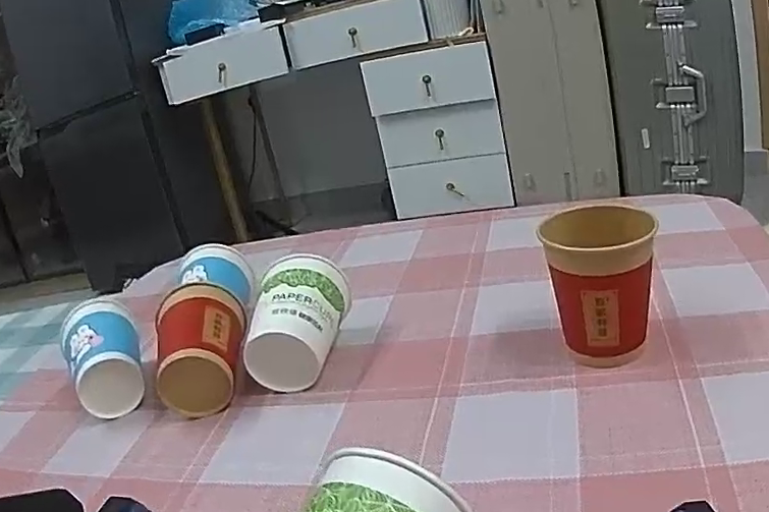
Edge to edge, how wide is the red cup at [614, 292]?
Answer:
5.9 centimetres
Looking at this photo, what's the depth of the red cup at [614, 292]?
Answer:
35.0 centimetres
